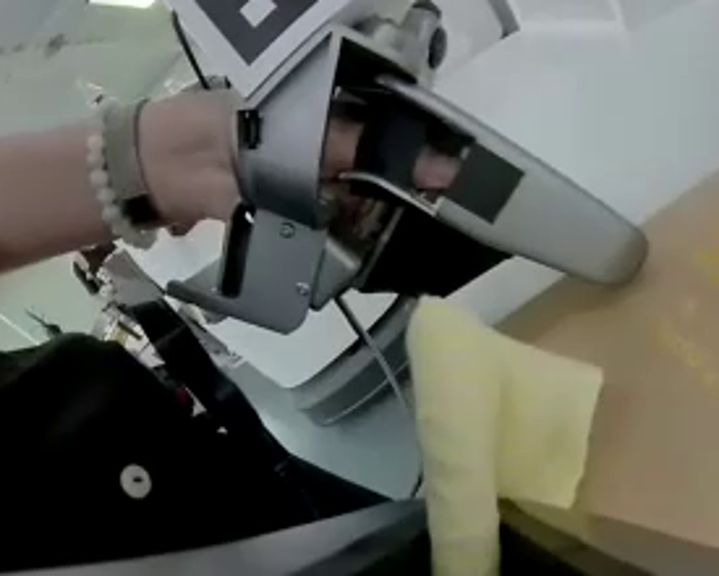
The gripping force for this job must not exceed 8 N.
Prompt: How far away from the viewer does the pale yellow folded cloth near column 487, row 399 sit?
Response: 88 millimetres

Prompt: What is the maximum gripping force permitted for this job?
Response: The maximum permitted gripping force is 8 N.

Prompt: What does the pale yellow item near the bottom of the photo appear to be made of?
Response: Soft fabric

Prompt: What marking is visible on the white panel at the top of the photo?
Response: The panel bears a dark square with a smaller white square inside it.

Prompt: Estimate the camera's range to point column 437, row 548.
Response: 76 millimetres

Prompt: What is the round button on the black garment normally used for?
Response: A button is normally used to fasten a garment.

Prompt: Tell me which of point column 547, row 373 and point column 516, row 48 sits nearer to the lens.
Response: point column 547, row 373

